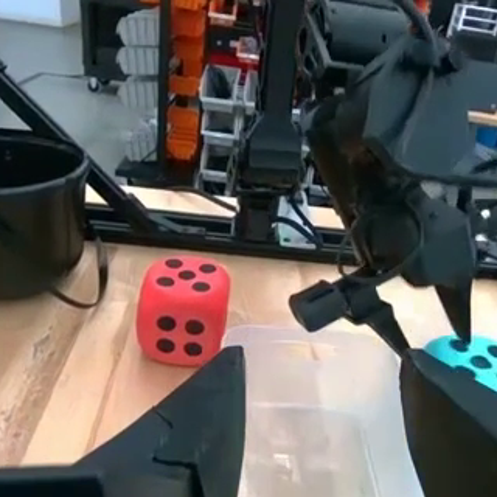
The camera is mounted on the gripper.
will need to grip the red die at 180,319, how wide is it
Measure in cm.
Around 7.6 centimetres across.
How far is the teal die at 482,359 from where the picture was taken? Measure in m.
That's 0.411 metres.
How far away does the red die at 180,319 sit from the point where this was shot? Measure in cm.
Maybe 44.2 centimetres.
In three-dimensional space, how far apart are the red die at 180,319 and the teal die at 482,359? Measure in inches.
About 10.2 inches apart.
